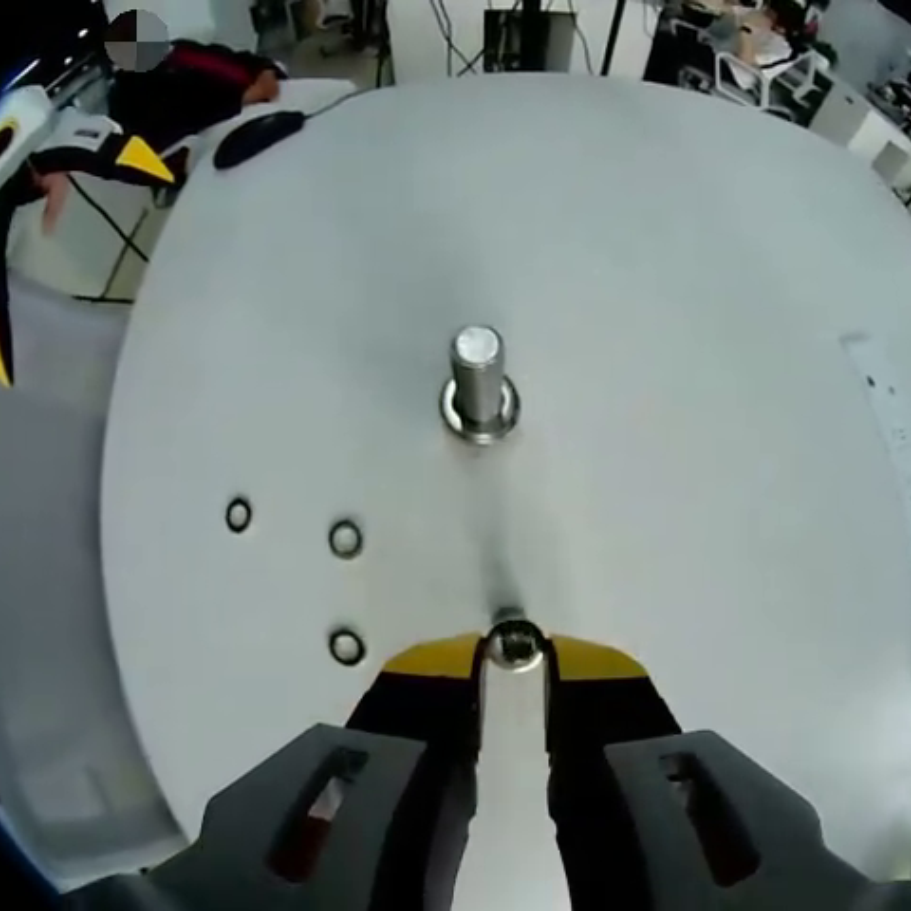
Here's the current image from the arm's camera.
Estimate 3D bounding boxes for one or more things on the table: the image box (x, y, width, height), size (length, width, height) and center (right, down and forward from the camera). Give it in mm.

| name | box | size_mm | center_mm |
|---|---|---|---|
| silver metal bolt | [442, 326, 78, 118] | [35, 24, 66] | [10, -23, 164] |

